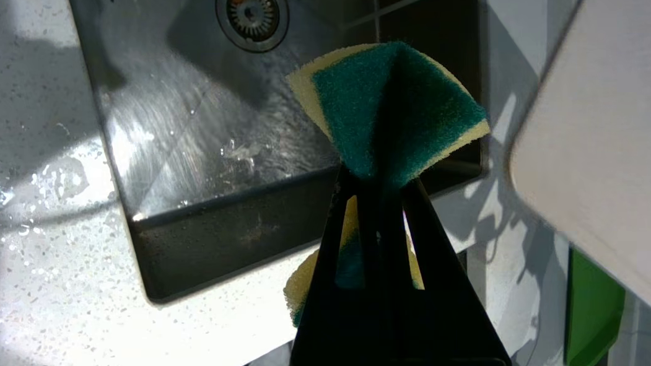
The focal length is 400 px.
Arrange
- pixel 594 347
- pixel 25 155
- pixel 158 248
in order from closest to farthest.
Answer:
pixel 25 155 → pixel 158 248 → pixel 594 347

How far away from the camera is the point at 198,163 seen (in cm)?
57.3

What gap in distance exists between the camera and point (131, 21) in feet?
1.731

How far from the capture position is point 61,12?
11.34 inches

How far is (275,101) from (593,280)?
79.6 cm

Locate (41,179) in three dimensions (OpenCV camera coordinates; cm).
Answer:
(-20.4, -0.3, 29.5)

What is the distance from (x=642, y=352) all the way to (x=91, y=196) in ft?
4.269

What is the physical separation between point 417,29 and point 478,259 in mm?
383

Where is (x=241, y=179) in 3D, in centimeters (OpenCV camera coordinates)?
(-12.6, -0.5, 61.3)

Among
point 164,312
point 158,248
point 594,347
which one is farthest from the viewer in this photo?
point 594,347

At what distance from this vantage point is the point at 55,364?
0.318 meters

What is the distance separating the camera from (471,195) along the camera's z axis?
58.2cm

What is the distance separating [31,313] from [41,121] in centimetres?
14.2

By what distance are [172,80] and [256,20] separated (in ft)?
0.535

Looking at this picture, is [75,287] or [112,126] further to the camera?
[112,126]

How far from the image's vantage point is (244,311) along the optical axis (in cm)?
40.8

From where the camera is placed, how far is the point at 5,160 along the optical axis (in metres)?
0.282

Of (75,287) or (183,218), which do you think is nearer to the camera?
(75,287)

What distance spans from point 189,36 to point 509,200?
1.784 feet

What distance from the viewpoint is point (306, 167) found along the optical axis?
0.677 metres

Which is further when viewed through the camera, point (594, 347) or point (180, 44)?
point (594, 347)

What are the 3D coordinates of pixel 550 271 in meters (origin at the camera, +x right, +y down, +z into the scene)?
(0.442, 0.174, 0.767)

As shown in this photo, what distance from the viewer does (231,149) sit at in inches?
23.70
